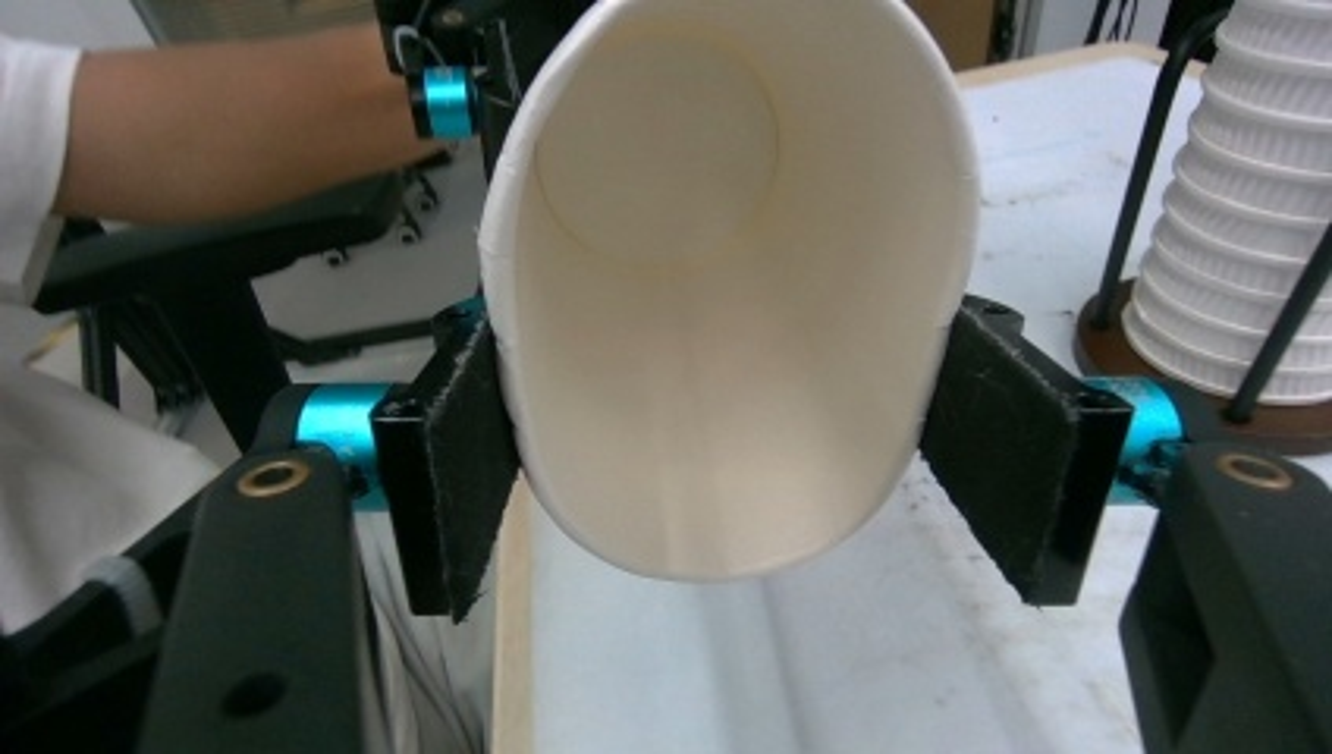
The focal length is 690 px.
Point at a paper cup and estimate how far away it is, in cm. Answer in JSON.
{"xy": [733, 202], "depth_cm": 16.0}
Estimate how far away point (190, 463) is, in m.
0.331
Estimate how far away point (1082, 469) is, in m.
0.073
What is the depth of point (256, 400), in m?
0.483
